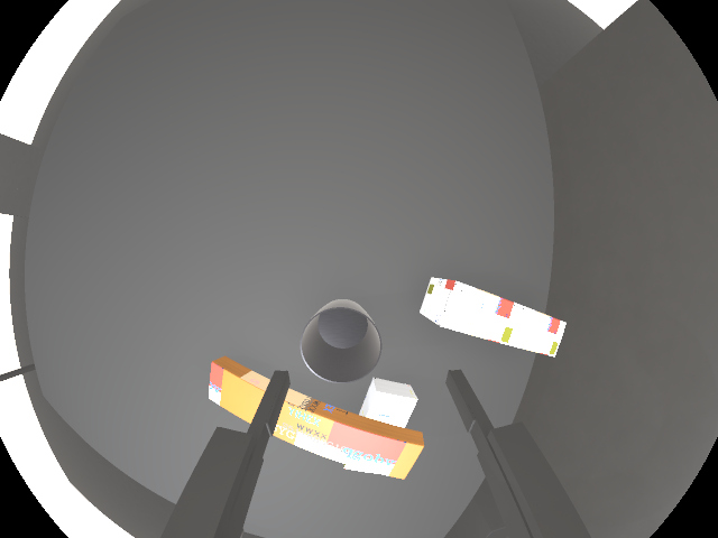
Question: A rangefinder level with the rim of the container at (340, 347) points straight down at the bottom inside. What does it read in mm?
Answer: 63

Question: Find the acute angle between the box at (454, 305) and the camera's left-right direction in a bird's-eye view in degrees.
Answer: 18

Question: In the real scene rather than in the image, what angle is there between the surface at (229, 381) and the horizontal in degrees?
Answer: 11

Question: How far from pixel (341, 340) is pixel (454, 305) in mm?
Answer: 107

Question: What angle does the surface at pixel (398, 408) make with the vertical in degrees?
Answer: 90

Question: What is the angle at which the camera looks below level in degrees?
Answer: 87

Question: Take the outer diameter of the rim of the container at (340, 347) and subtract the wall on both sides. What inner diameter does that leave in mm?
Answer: 52

